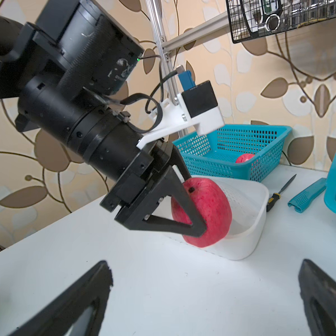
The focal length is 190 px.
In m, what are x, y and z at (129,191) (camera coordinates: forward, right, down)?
(0.174, -0.032, 0.019)

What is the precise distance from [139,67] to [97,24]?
2.342 ft

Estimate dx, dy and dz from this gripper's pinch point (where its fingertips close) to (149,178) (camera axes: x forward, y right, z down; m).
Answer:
(0.084, -0.033, -0.041)

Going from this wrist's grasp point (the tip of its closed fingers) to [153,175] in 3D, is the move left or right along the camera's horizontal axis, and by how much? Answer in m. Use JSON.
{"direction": "left", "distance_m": 0.030}

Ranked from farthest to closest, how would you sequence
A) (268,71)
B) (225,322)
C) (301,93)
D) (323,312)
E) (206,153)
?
(206,153), (268,71), (301,93), (225,322), (323,312)

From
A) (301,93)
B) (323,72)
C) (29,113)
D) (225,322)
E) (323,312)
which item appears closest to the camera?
(323,312)

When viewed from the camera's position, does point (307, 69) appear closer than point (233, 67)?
Yes

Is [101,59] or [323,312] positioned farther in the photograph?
[101,59]

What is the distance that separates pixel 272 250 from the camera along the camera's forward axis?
0.30 meters

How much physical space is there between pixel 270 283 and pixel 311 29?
505 millimetres

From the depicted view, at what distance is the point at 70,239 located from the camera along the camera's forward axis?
0.55 meters

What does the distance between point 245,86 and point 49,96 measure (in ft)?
1.81

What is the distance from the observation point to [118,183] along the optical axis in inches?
6.96

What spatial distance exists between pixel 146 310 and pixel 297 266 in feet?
0.80

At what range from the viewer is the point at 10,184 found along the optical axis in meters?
0.66

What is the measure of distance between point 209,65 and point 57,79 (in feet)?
1.97

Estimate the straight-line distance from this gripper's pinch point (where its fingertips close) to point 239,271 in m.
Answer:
0.25

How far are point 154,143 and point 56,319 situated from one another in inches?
5.06

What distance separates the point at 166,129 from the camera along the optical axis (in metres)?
0.17

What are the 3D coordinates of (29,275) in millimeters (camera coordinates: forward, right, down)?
(479, -295, 220)

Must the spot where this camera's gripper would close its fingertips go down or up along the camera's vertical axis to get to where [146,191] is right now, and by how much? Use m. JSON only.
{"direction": "up", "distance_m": 0.030}

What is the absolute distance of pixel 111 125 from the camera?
0.591ft

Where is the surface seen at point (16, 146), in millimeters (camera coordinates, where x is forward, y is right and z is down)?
(648, -439, -61)

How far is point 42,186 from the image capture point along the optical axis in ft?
2.31

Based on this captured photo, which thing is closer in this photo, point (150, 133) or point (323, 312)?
point (323, 312)

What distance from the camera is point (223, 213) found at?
21.4 cm

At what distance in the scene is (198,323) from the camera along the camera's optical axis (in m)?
0.26
